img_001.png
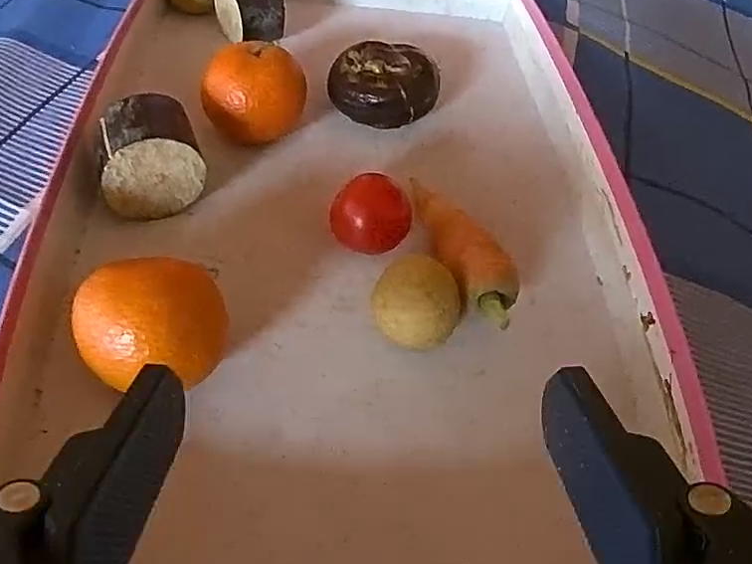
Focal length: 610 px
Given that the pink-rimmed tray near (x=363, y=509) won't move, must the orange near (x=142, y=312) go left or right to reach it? right
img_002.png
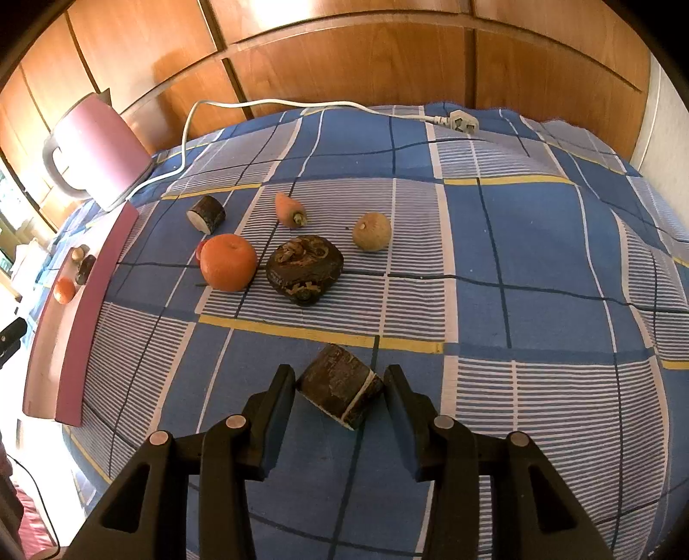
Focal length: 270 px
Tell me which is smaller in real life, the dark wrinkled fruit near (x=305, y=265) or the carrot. the carrot
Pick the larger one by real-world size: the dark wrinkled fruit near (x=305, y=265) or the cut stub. the dark wrinkled fruit
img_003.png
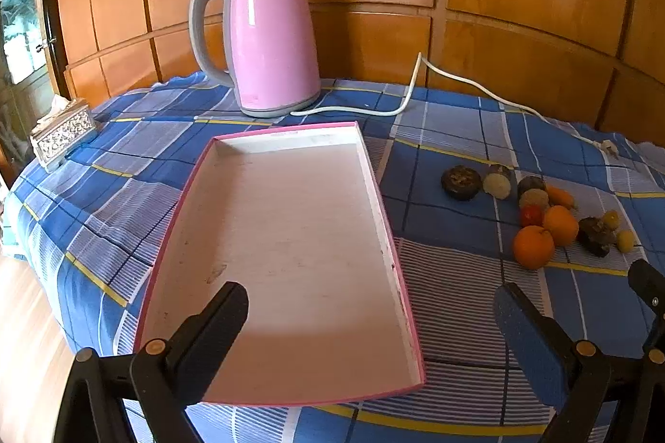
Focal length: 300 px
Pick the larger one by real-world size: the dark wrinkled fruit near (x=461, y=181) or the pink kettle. the pink kettle
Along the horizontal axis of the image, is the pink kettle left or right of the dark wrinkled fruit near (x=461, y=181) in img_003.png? left
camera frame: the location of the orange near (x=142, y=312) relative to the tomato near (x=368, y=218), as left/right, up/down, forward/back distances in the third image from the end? 54 mm to the left, then 22 mm down, then 50 mm back
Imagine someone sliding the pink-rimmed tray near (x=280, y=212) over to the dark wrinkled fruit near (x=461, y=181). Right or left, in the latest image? right
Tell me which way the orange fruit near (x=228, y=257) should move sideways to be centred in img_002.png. right
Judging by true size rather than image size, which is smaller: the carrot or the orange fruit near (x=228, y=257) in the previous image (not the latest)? the carrot
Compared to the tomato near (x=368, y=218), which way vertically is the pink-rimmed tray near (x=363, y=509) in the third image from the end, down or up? down
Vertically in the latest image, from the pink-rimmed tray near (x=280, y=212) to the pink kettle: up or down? up
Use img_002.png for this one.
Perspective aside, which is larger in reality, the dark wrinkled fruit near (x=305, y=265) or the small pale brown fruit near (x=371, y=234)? the dark wrinkled fruit
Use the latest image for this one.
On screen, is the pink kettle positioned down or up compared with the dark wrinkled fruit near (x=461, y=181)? up
